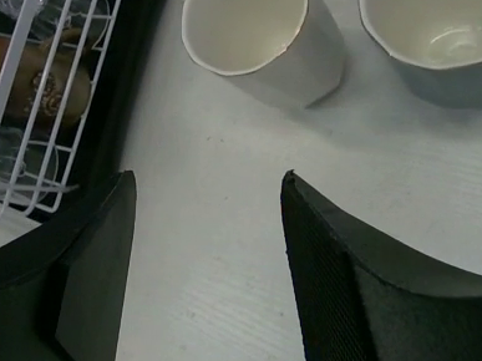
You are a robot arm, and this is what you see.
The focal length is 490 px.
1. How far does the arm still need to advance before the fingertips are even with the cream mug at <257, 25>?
170 millimeters
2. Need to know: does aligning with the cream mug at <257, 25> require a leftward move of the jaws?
No
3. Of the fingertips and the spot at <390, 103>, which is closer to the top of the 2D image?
The spot at <390, 103>
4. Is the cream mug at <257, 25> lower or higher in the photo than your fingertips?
Higher
